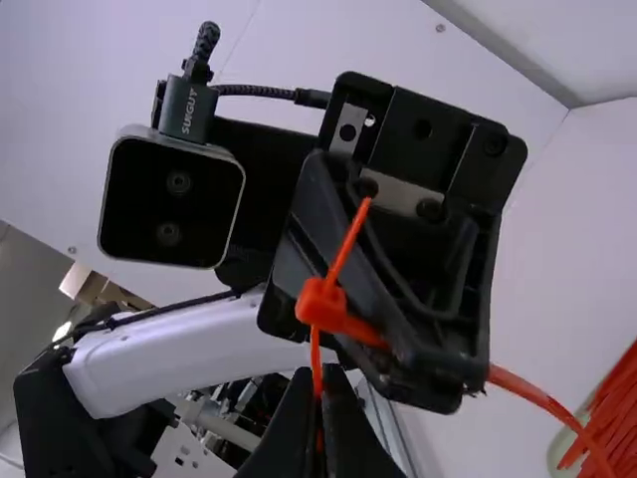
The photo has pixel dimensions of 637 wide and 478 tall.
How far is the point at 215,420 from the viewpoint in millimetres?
1058

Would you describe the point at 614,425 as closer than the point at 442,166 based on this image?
No

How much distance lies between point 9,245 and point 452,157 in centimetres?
321.4

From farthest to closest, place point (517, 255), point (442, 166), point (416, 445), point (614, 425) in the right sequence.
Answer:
1. point (517, 255)
2. point (416, 445)
3. point (614, 425)
4. point (442, 166)

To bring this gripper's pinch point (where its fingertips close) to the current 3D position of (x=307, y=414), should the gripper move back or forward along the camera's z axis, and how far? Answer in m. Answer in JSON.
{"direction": "back", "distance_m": 0.026}

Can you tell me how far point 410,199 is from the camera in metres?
0.131

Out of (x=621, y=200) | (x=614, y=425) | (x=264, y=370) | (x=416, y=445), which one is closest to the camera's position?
(x=264, y=370)

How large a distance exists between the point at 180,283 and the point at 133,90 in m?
0.364

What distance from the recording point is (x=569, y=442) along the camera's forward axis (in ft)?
1.305

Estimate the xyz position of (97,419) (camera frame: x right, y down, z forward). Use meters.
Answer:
(-0.154, 0.122, 0.267)

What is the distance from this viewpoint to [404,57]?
0.703 meters

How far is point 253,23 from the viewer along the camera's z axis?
677 millimetres

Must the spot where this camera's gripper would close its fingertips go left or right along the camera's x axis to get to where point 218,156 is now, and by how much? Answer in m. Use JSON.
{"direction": "left", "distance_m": 0.035}

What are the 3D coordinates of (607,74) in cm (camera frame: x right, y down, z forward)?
(46.8, -27.5, 62.8)

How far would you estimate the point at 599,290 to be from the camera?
0.469 m

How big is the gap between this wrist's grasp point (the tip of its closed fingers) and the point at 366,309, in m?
0.025

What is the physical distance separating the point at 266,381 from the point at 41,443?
1560 mm

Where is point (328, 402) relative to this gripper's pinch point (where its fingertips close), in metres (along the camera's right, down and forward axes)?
(0.001, -0.005, -0.023)

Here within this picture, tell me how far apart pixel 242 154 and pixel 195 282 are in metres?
0.668

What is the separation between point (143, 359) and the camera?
0.834ft

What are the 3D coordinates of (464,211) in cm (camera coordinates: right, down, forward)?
(4.7, -1.0, 12.8)

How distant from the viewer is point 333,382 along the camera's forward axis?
0.264ft

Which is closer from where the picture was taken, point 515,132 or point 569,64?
point 569,64

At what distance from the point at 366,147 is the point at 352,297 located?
0.239 feet

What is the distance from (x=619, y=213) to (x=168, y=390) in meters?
0.570

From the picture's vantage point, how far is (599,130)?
63.3cm

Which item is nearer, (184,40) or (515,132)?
(184,40)
